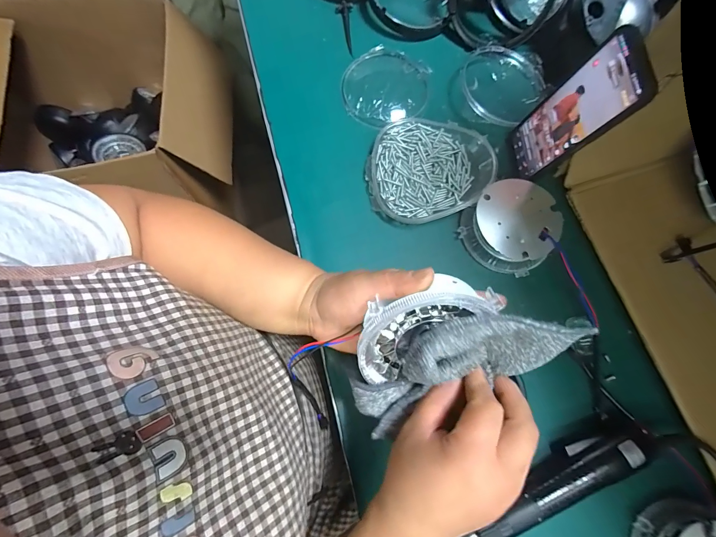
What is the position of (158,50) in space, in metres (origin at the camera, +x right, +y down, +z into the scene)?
(-0.564, -0.618, 0.941)

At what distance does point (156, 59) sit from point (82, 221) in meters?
0.989

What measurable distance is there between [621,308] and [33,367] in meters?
0.537

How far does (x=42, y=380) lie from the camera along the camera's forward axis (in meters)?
0.173

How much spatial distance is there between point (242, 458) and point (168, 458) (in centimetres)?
6.2

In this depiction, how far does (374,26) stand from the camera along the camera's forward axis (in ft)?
1.601

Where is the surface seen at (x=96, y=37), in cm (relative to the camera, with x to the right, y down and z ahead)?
(-70.7, -62.5, 89.9)

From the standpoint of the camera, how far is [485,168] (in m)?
0.401

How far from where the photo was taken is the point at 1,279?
0.181 meters

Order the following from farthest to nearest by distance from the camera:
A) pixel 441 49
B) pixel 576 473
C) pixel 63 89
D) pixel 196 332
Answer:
pixel 63 89 → pixel 441 49 → pixel 576 473 → pixel 196 332

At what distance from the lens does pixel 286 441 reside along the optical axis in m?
0.283

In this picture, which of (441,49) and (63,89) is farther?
(63,89)

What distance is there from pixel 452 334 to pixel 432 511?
11.2 cm

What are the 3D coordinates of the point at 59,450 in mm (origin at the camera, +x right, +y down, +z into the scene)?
(-147, 90, 163)

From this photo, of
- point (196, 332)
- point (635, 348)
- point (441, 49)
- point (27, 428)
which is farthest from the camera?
point (441, 49)

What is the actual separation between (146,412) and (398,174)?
348 millimetres

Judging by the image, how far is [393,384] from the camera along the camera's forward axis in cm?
26.6

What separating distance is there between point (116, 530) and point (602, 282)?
0.499m

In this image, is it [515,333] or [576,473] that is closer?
[515,333]

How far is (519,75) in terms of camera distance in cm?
47.2

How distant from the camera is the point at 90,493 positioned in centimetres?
16.2

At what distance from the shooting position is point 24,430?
0.160 meters

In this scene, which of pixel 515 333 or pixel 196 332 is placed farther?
pixel 196 332
